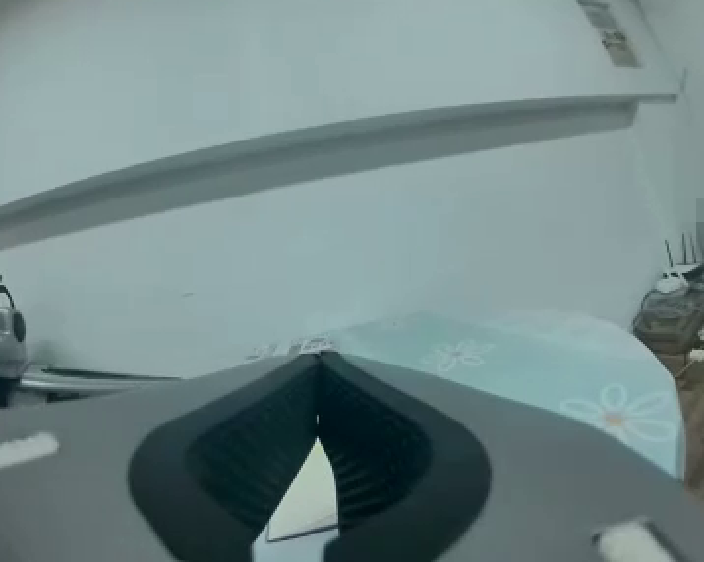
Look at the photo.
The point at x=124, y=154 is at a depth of 0.843 m.
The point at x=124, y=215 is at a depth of 1.005 m.
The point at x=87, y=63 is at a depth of 0.766 m.
